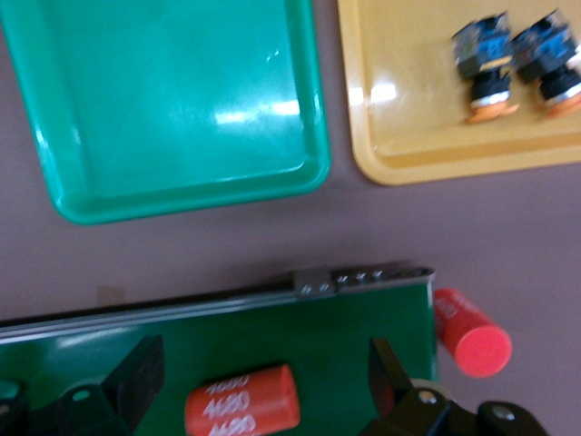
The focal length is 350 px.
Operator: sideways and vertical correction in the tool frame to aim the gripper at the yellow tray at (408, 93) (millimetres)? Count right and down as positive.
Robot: [118, -156]
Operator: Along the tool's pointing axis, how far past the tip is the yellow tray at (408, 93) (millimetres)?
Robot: 174
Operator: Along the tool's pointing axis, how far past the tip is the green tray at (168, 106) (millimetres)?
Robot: 174
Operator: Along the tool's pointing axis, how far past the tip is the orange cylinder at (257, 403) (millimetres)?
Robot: 95
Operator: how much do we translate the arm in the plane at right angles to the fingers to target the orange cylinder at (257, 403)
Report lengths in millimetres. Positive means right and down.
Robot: [-16, 94]
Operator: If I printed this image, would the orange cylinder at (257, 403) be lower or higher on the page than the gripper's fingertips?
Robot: lower
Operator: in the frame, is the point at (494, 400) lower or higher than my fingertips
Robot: lower
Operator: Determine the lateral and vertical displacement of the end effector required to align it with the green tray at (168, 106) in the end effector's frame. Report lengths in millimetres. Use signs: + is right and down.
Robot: [-101, -144]
